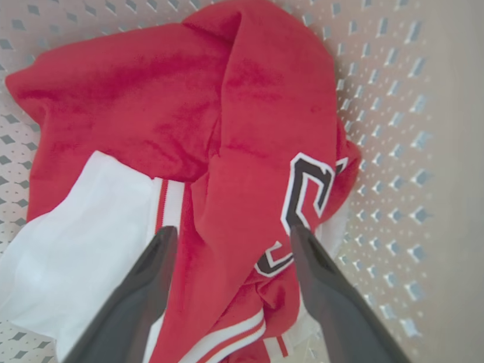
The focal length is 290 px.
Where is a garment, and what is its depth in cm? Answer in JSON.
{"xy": [197, 97], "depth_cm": 16.4}
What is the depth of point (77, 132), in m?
0.18
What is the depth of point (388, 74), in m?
0.12
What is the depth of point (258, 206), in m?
0.14
